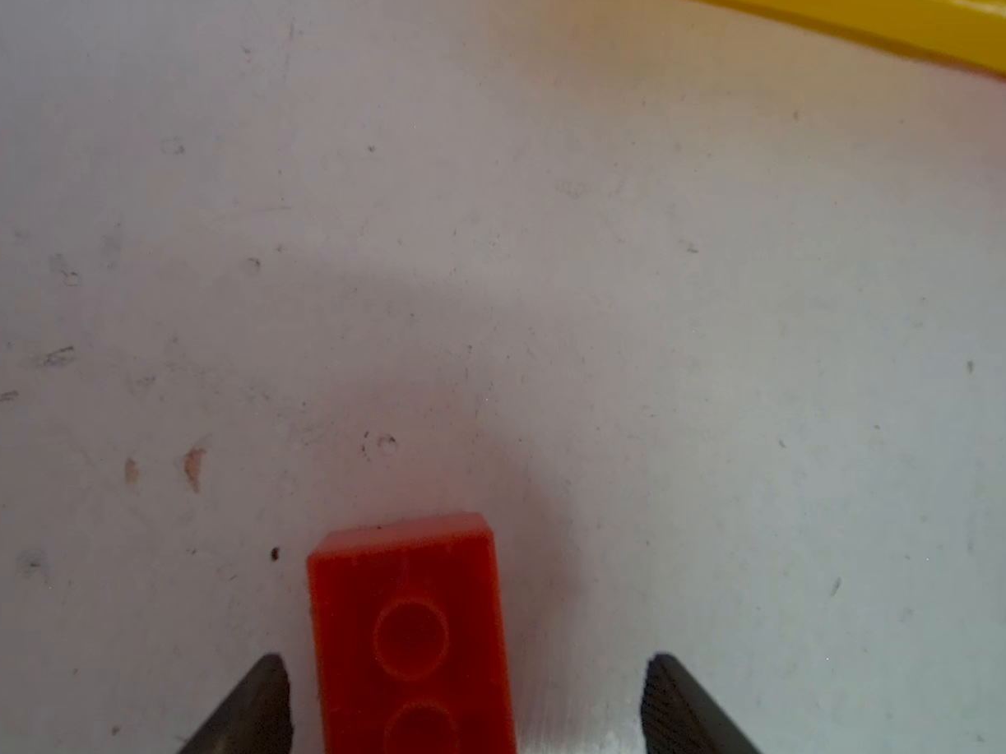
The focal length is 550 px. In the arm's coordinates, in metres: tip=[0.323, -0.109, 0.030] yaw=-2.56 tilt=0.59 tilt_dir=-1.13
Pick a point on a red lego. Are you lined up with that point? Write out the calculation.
Red lego: pixel (405, 585)
Where the gripper would land: (460, 686)
Error right in the image ≈ -0.010 m
Error up in the image ≈ 0.016 m
Image right, in the arm's axes = (cos(yaw), sin(yaw)) = (cos(-2.56), sin(-2.56)) = (-0.836, -0.549)
Image up, in the arm's axes = (-sin(yaw), cos(yaw)) = (0.549, -0.836)
Move = error right × image right + error up × image up = -0.010 × (-0.836, -0.549) + 0.016 × (0.549, -0.836) = (0.017, -0.008) m
New position = tip + move = (0.323, -0.109) + (0.017, -0.008) = (0.340, -0.117) m
Length of the move = √(0.017² + (-0.008)²) = 0.019 m
Lined up (within 0.02 m)? 0.019 < 0.02, so yes
